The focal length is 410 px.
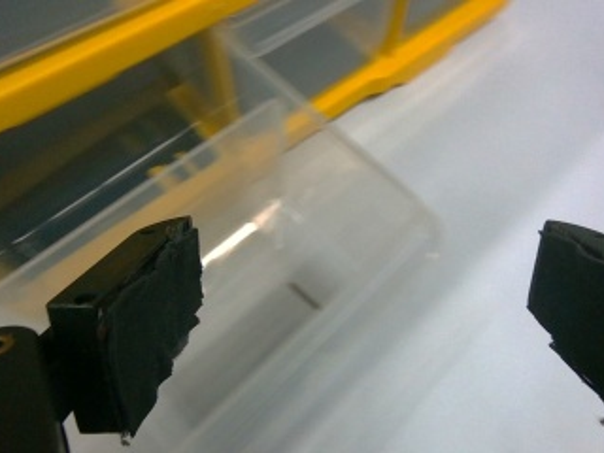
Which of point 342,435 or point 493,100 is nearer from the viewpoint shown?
point 342,435

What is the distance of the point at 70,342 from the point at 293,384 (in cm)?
15.0

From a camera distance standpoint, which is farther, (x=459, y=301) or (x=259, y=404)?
(x=459, y=301)

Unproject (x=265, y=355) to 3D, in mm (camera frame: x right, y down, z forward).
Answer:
(-18, 64, 206)

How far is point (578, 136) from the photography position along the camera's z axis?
27.2 centimetres

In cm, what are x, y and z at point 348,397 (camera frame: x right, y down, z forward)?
(2.3, 8.3, 19.9)

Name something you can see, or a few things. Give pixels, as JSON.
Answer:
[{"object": "clear plastic drawer", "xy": [238, 274]}]

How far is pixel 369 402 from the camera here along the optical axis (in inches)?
7.78

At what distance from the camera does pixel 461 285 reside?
0.22 meters

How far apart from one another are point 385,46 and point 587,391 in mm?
228

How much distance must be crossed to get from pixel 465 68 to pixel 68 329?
309 mm

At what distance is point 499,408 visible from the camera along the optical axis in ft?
0.65

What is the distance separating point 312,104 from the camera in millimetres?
247

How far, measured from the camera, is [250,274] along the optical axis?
0.22 m

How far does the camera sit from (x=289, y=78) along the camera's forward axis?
217 millimetres

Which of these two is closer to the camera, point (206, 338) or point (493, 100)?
point (206, 338)

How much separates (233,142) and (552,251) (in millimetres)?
111

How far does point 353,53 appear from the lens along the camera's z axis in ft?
0.80
